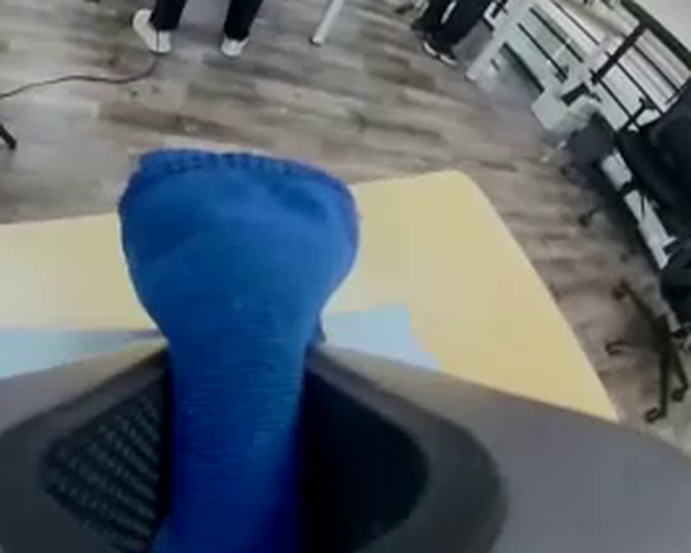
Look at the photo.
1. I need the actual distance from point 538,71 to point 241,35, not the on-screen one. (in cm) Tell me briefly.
About 264cm, straight-line.
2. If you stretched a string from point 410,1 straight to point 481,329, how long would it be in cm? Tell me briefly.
Roughly 334cm in a straight line.
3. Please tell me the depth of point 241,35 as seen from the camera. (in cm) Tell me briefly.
136cm or so.
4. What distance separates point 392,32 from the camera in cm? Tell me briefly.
Maybe 223cm.
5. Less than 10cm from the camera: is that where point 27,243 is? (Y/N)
N.
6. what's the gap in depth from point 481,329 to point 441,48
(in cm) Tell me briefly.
Roughly 203cm.
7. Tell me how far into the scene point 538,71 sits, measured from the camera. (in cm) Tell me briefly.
290cm, roughly.
